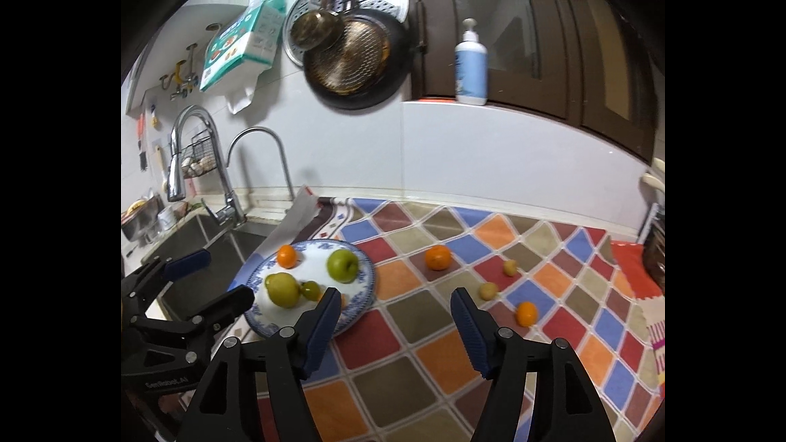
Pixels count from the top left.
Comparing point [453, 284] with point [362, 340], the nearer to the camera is point [362, 340].
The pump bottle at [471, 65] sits 27 centimetres from the camera.
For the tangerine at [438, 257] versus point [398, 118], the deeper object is point [398, 118].
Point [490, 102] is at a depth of 34 centimetres.
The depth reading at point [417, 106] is 34 centimetres.
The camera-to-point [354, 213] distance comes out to 47 centimetres.
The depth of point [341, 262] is 28 centimetres.
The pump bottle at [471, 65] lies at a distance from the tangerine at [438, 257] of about 35 centimetres.
